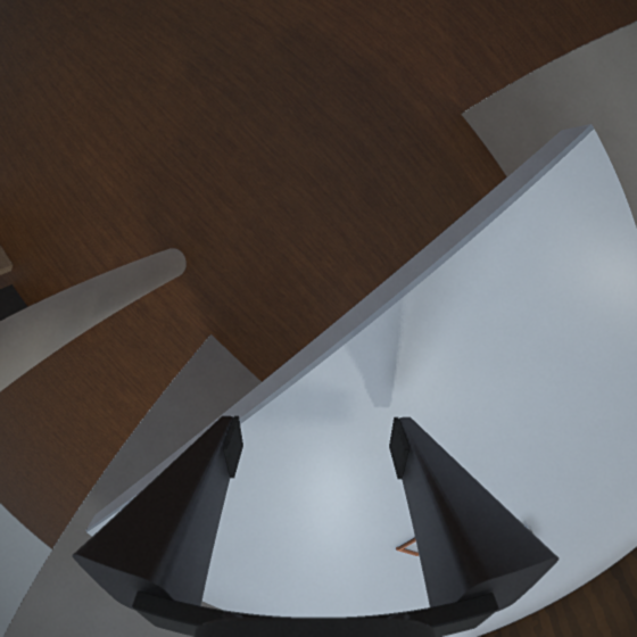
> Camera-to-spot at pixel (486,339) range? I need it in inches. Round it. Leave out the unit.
5
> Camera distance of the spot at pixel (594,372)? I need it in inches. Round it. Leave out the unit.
5
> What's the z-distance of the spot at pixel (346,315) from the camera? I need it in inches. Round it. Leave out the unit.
6
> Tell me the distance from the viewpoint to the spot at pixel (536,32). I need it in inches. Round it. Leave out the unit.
23
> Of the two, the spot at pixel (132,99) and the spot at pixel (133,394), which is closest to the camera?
spot at pixel (132,99)
